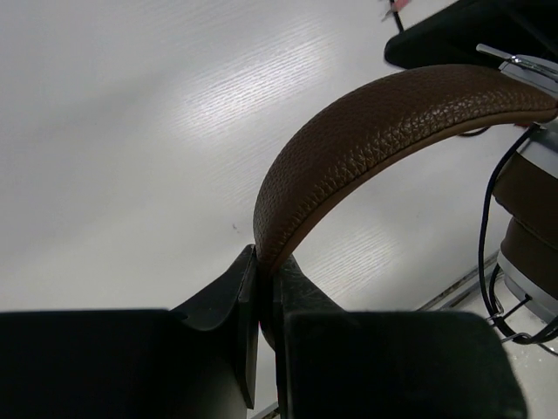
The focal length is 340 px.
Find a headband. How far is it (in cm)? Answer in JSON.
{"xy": [376, 130], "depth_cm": 9.3}
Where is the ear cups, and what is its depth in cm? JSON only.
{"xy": [533, 227], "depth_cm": 15.0}
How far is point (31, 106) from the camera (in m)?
0.315
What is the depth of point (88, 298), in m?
0.329
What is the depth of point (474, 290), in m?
0.420
